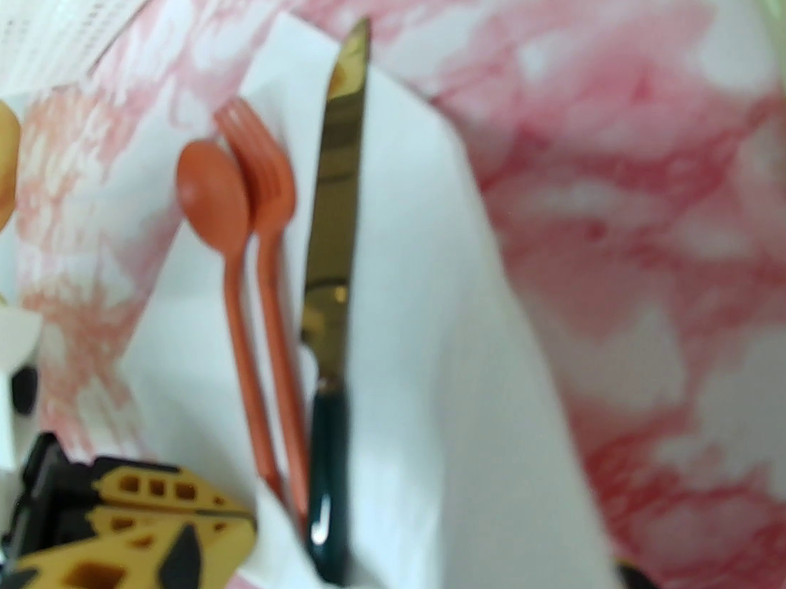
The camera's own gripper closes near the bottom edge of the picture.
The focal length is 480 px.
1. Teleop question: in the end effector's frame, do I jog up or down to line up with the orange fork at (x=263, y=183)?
It's up.
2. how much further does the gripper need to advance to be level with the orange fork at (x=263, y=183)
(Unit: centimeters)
10.2 cm in the pointing direction.
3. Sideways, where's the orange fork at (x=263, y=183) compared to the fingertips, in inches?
Should be 0.9 in left.
